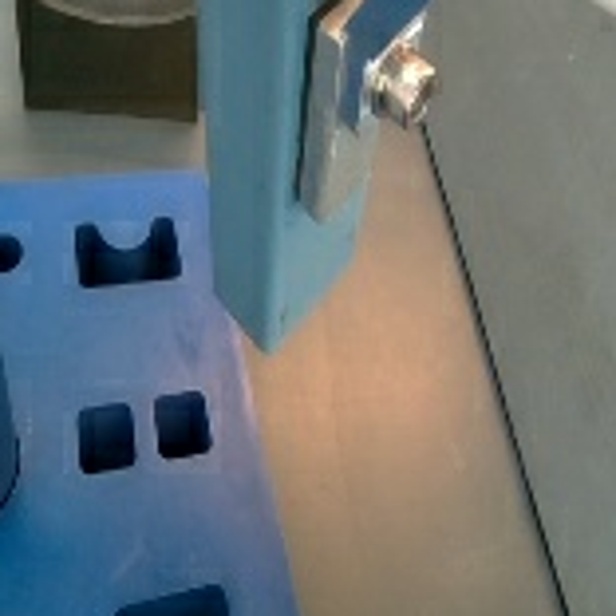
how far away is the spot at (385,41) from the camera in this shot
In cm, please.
12.0 cm
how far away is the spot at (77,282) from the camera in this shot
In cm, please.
28.6 cm
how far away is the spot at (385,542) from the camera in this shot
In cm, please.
32.4 cm
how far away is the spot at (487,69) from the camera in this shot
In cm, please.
47.0 cm
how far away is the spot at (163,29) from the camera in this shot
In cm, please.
38.0 cm
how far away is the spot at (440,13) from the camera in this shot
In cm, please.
51.6 cm
